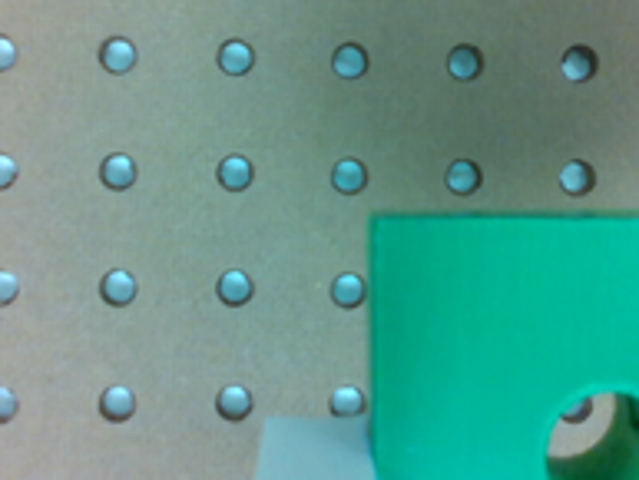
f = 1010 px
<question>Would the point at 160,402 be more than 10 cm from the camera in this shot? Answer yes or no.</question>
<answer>yes</answer>
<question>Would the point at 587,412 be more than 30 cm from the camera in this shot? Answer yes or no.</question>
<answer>no</answer>
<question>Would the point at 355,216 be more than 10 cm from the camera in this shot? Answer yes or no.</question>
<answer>yes</answer>
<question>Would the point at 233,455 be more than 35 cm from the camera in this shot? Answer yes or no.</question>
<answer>no</answer>
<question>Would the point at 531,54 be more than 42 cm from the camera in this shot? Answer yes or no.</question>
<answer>no</answer>
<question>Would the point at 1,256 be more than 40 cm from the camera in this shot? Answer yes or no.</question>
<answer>no</answer>
